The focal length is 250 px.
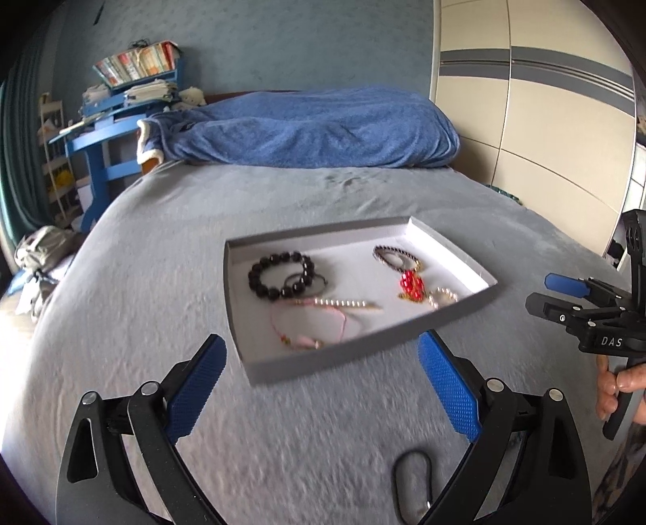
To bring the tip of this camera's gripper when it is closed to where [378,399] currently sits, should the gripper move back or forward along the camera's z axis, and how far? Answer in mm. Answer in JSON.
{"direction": "forward", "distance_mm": 43}

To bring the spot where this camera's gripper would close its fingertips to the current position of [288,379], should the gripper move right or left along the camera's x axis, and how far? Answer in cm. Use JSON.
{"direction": "left", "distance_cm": 2.7}

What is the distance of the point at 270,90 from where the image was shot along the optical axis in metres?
1.341

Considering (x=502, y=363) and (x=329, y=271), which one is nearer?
(x=502, y=363)

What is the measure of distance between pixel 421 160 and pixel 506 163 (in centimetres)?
78.3

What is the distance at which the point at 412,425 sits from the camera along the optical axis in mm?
153

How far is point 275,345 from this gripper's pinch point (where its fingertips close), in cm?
9.9

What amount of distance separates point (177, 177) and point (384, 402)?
0.801 m

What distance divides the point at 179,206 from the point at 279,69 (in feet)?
4.666

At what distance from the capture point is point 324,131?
879mm

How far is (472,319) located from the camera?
248mm

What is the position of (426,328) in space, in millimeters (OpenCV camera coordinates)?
(101, 60, 223)

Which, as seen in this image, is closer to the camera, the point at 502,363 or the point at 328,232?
the point at 502,363

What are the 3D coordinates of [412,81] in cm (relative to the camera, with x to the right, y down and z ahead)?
(72.6, -150.0, 150.0)

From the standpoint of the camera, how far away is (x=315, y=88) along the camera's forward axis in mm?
1406

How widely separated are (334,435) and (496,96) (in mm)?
1867

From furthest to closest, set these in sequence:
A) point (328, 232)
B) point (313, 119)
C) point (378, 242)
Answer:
point (313, 119) > point (378, 242) > point (328, 232)

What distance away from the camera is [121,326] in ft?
0.659

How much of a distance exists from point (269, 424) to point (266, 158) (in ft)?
2.935

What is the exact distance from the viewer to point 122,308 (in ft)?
0.723

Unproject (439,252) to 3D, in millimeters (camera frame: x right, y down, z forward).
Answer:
(173, -22, 341)

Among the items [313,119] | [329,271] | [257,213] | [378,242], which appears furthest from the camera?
[313,119]

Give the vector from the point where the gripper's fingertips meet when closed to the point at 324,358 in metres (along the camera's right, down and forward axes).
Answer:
(0.001, 0.034, 0.050)

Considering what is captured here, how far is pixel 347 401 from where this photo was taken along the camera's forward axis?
0.172 metres

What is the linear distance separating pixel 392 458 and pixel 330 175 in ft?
2.479

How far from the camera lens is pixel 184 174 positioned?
2.313 feet
